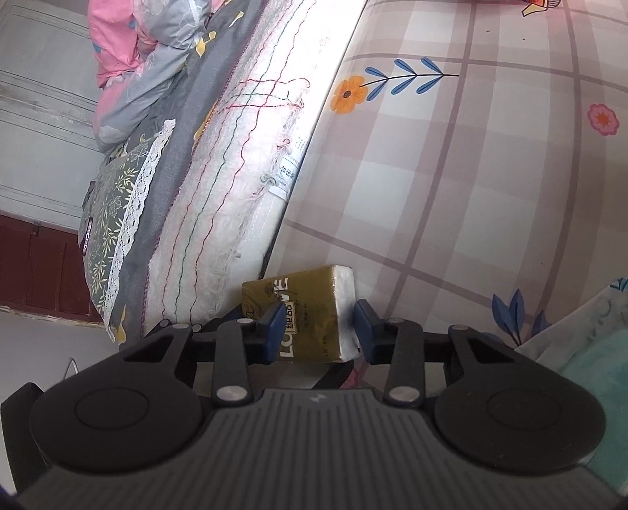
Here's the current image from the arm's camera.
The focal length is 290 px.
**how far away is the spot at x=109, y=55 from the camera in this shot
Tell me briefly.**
About 0.691m from the camera.

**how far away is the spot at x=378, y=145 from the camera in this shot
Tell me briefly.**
About 0.183m from the camera.

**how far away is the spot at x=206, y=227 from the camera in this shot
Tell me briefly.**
About 0.184m from the camera.

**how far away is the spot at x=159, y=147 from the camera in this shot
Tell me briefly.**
About 0.367m from the camera.

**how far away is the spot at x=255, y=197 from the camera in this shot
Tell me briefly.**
About 0.197m from the camera.

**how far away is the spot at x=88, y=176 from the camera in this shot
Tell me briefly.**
About 1.818m from the camera.

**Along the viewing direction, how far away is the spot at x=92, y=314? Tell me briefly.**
Estimated at 2.063m.

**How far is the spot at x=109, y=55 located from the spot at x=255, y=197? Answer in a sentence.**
It's about 1.065m.

